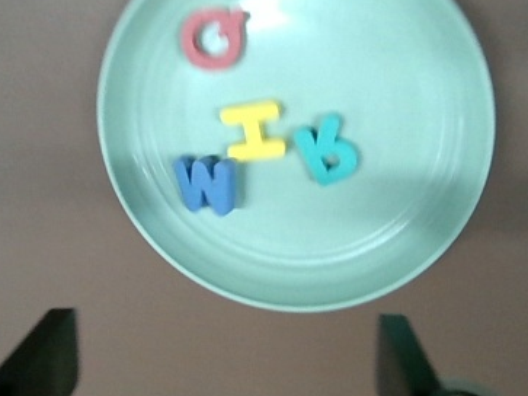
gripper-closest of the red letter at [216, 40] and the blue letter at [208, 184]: blue letter
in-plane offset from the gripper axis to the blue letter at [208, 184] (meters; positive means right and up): -0.02, 0.02
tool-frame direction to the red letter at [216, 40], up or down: up
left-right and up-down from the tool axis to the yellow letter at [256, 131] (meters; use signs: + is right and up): 0.01, 0.05
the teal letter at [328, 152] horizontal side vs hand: right
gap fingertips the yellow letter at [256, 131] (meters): 0.15
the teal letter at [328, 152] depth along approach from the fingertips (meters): 0.13
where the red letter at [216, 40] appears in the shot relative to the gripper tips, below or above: above
